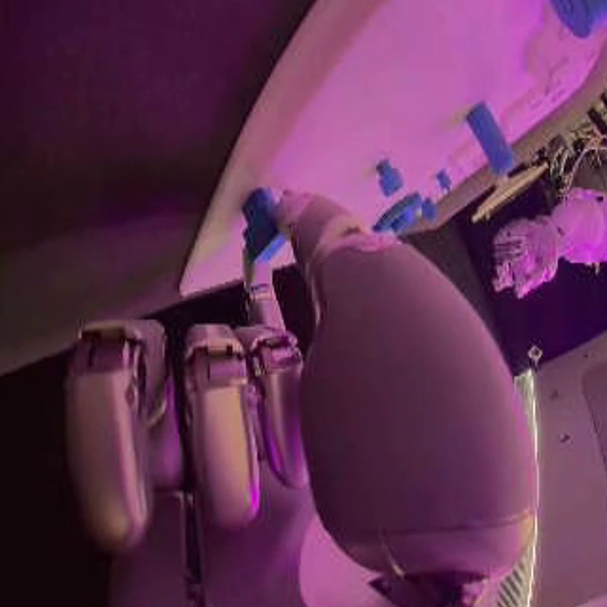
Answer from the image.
Identify the one closer to the camera: the surface at (252, 78) or the surface at (394, 148).

surface at (252, 78)

What is the depth value of the surface at (416, 80) (cm)? Round it.

8

Find the distance between the surface at (288, 57) and the camera. I need it in cm. Round it.

7

Please report the distance between the lens and the surface at (290, 137). I need it in cm. Round it.

8

Measure the surface at (178, 123) to the surface at (290, 137), straight line. I need it in cm. Round it.

4

What's the depth of the surface at (401, 65) in this frame (cm)? Round it.

7

